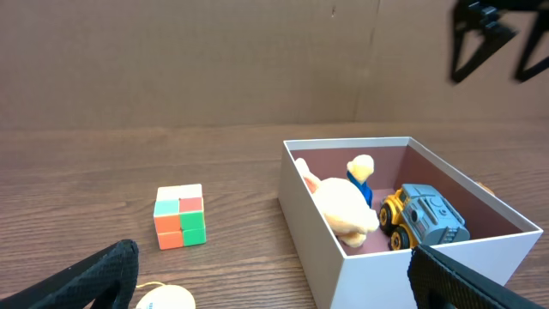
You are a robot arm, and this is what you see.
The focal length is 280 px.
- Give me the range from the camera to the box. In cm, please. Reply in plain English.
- Approximately 21.6 cm.
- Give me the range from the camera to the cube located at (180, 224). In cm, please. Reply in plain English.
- Approximately 29.1 cm.
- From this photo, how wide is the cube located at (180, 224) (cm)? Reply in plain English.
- roughly 4.9 cm
